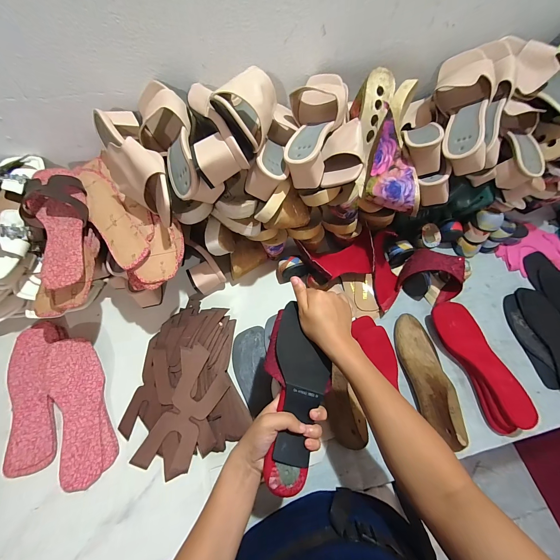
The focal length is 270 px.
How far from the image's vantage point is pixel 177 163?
41.3 cm

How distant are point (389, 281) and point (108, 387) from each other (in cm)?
61.4

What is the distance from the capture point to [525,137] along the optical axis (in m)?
0.54

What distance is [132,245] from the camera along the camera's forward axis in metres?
0.43

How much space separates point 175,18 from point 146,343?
0.54 metres

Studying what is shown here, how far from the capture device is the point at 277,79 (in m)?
0.50

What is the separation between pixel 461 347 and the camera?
52.3 cm

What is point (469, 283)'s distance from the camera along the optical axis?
63.4 centimetres

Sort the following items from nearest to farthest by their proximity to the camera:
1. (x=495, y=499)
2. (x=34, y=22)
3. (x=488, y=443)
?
1. (x=34, y=22)
2. (x=488, y=443)
3. (x=495, y=499)

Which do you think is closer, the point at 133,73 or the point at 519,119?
the point at 133,73

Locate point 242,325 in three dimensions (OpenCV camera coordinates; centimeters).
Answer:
(-7.8, 9.6, 56.3)

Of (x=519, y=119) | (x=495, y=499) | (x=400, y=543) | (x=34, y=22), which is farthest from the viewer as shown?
(x=495, y=499)

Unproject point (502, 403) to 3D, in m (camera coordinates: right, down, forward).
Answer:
(0.391, 0.217, 0.473)

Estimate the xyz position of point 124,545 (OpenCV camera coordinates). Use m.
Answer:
(-0.234, 0.400, 0.405)

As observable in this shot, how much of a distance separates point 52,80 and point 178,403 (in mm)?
559

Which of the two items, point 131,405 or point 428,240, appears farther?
point 428,240

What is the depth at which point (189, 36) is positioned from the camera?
1.383 feet

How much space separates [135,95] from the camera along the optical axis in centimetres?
47.1

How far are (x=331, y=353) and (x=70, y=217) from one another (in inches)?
18.52

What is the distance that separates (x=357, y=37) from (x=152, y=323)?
0.66 metres

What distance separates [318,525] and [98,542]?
1.102ft

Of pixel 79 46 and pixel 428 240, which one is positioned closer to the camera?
pixel 79 46

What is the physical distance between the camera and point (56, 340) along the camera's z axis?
20.62 inches
